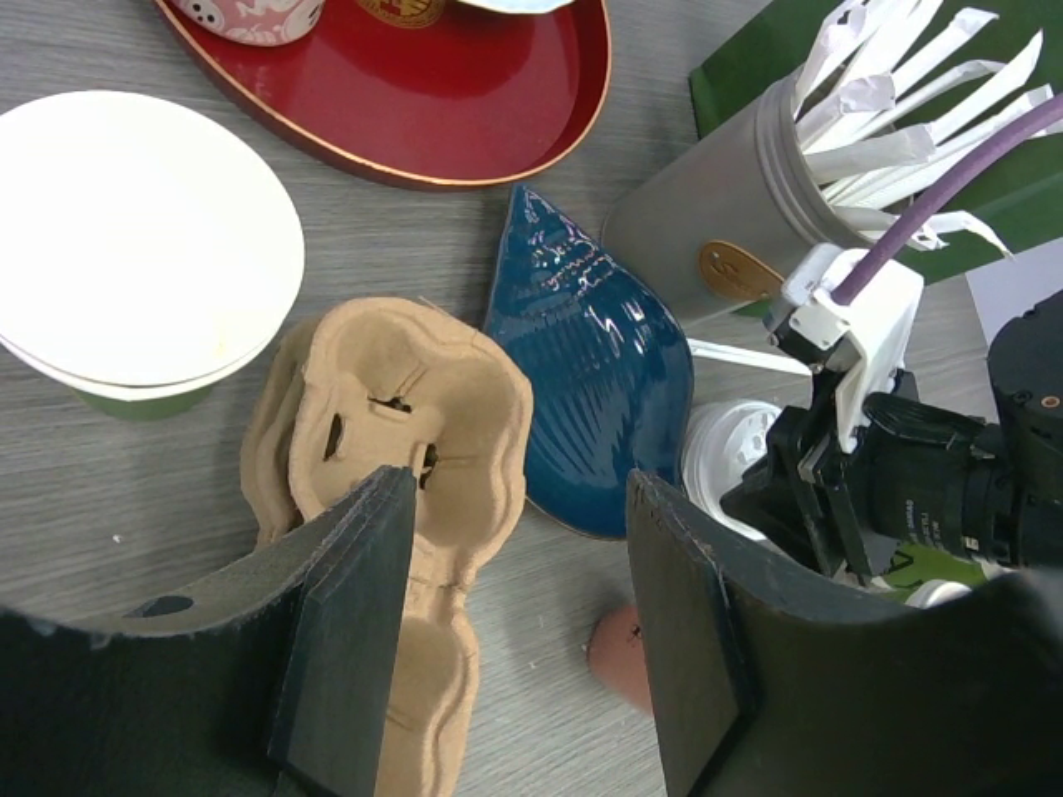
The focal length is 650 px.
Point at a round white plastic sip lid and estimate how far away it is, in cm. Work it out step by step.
Pixel: (153, 233)
Edges: (151, 98), (151, 384)
Size in pixels = 384 − 98 = 286 px
True size ≈ 8.2 cm
Distance = focal length × true size ÷ size in pixels = 650 × 8.2 ÷ 286 = 18.6 cm
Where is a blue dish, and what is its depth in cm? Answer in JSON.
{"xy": [603, 352], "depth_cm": 39.8}
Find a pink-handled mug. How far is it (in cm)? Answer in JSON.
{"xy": [268, 24], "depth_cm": 32.2}
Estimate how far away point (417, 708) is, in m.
0.25
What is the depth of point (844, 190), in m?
0.33
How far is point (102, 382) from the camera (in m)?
0.17
